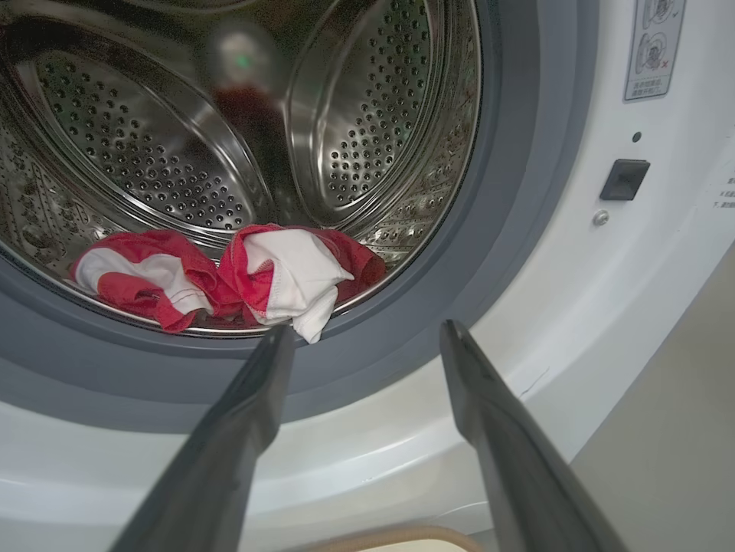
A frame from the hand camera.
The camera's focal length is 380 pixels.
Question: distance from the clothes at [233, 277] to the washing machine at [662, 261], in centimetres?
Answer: Looks like 28.6 centimetres.

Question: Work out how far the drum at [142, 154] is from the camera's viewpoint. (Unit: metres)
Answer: The camera is 0.478 metres from the drum at [142, 154].

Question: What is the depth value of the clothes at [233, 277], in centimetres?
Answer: That's 28.4 centimetres.

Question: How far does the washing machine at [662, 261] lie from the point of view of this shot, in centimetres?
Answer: Somewhere near 21.3 centimetres.

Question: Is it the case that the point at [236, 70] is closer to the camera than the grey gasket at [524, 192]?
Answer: nope

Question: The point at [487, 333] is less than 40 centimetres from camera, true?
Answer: yep

